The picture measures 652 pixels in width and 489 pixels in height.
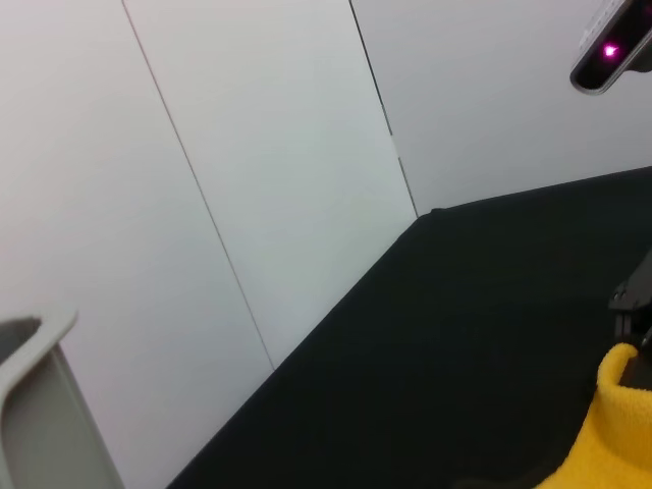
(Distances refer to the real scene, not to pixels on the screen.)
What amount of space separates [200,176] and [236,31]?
0.153 m

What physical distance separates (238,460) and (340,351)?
0.494ft

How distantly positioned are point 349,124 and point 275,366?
303 millimetres

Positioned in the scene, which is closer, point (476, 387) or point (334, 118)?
point (476, 387)

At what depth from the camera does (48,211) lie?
41.3cm

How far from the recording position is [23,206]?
399 mm

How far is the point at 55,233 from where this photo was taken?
0.416 m

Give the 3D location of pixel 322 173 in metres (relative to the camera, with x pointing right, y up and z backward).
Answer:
(0.003, 0.081, -0.676)

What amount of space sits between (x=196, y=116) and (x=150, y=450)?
0.889 feet

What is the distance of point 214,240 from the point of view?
1.761 feet

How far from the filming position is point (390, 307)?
0.644 meters

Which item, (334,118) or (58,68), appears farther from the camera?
(334,118)

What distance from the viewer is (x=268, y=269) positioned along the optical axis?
593 millimetres

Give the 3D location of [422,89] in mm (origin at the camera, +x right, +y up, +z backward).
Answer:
(129, 199, -781)

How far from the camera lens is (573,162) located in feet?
2.529

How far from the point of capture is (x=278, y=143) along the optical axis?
2.025 feet

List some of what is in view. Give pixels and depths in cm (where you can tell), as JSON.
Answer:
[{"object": "wall panels", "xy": [266, 153], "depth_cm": 60.0}, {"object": "magenta lamp", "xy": [610, 49]}]
